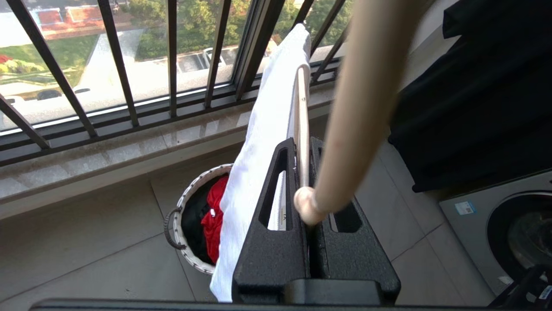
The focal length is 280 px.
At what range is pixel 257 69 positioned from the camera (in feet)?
2.730

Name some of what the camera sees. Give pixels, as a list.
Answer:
- hanger (303,108)
- garment (263,142)
- washing machine (509,233)

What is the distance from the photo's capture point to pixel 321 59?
0.992 meters

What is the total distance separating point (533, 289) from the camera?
440 millimetres
